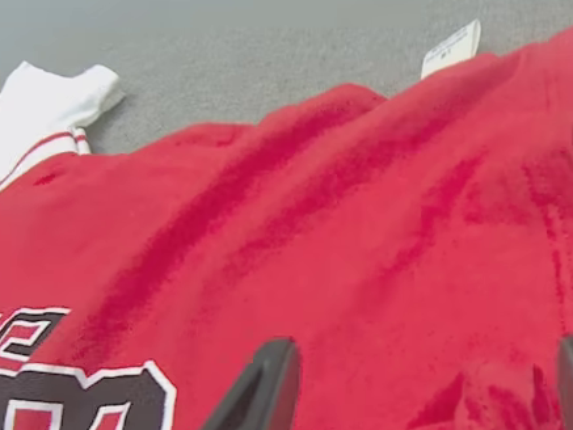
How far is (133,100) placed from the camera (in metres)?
0.376

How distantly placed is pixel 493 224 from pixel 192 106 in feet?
0.613

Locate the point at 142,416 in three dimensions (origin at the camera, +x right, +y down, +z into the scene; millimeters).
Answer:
(-45, 63, 210)

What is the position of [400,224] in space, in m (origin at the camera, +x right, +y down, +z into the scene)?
(0.036, 0.003, 0.204)

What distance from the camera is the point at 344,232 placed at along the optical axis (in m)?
0.214

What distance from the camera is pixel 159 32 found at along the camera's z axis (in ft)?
1.427

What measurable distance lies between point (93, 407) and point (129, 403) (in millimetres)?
15

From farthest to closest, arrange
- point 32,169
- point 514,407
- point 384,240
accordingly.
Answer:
point 32,169 > point 384,240 > point 514,407

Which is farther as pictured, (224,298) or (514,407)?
(224,298)

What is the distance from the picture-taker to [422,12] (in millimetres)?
307

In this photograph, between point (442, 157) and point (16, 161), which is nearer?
point (442, 157)

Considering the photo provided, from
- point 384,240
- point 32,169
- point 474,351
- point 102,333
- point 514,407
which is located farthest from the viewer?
point 32,169

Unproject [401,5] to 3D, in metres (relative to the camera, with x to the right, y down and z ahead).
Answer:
(0.056, -0.100, 0.322)

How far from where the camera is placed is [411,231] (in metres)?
0.204

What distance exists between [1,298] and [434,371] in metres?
0.198

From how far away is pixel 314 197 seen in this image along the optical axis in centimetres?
22.8

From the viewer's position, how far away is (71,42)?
1.647 ft

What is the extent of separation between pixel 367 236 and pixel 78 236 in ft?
0.448

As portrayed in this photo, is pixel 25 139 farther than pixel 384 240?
Yes

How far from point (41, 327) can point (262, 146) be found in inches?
4.27

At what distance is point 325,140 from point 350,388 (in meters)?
0.096

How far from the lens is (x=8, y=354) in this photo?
0.263 m

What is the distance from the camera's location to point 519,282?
176 millimetres
